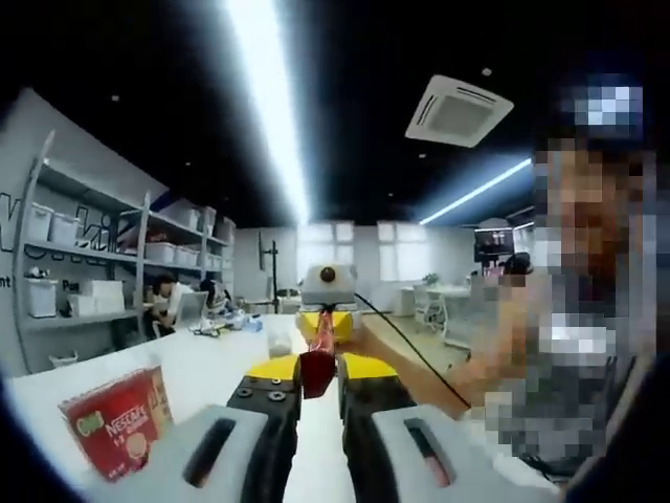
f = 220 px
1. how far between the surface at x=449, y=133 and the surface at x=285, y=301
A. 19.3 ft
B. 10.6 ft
B.
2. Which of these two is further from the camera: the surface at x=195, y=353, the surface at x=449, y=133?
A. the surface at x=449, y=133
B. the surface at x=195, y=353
A.
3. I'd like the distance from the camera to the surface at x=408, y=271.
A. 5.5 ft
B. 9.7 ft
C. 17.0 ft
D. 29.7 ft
C.
